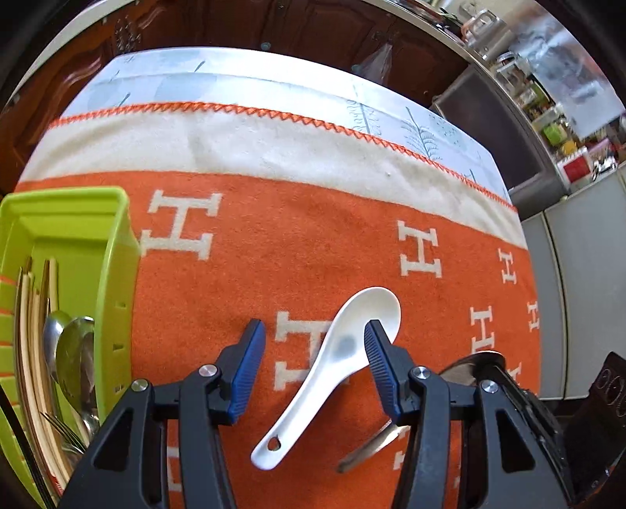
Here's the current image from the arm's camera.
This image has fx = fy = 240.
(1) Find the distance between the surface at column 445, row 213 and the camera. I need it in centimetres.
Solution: 20.7 cm
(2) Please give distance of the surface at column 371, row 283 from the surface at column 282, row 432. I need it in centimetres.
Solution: 10.6 cm
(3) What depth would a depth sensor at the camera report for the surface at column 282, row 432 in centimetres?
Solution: 9.3 cm
